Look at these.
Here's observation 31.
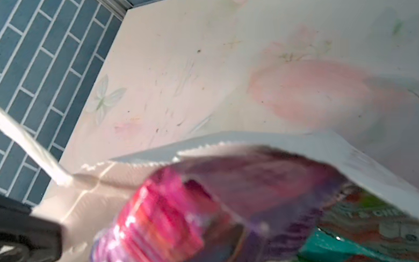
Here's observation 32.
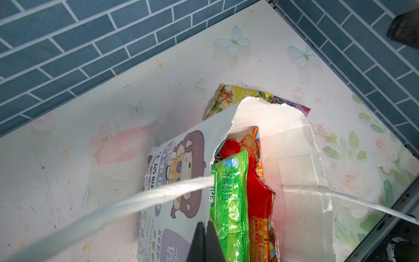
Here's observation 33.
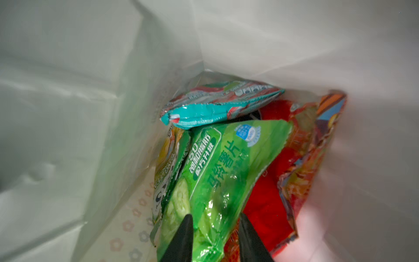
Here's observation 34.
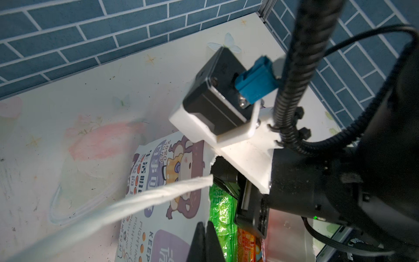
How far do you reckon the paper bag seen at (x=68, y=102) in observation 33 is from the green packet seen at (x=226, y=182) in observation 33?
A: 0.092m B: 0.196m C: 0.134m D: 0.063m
A
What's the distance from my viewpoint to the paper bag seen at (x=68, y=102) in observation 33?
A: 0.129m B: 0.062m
B
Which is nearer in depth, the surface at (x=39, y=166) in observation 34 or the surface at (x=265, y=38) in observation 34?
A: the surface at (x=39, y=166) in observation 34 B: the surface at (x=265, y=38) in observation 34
A
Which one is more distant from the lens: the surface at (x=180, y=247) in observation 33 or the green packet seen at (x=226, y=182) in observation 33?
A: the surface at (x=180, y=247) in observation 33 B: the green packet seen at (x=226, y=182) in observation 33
B
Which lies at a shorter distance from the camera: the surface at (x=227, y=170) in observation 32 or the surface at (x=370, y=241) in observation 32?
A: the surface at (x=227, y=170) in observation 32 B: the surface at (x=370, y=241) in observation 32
A
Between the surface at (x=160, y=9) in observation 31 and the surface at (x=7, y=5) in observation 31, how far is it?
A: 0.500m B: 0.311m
B
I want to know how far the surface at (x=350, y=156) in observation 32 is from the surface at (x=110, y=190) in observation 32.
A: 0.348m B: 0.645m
B
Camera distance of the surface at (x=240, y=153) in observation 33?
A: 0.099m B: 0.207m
A
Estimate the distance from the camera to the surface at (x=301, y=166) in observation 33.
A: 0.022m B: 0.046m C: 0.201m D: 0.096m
D
